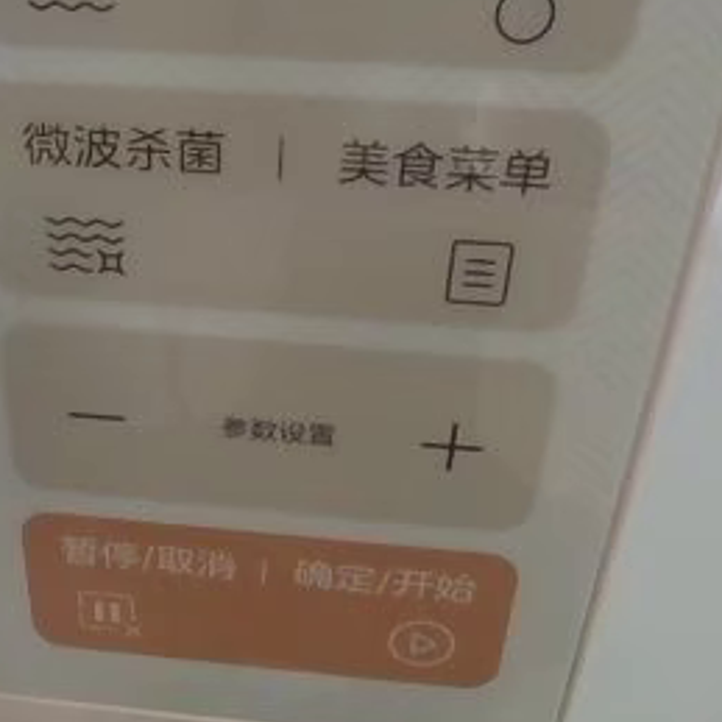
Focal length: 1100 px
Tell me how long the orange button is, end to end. 59 millimetres
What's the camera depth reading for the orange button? 134 millimetres
